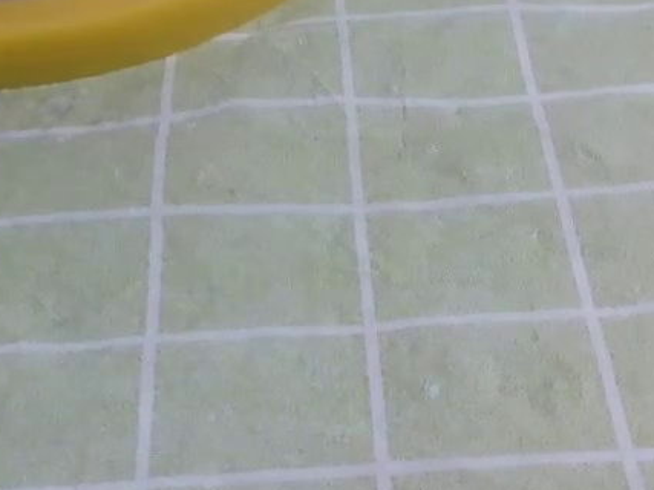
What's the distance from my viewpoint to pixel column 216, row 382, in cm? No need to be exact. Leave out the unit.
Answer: 29
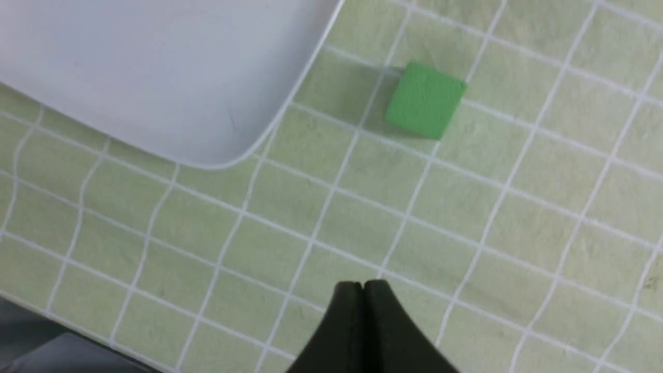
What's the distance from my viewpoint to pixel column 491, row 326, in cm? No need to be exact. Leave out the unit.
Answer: 29
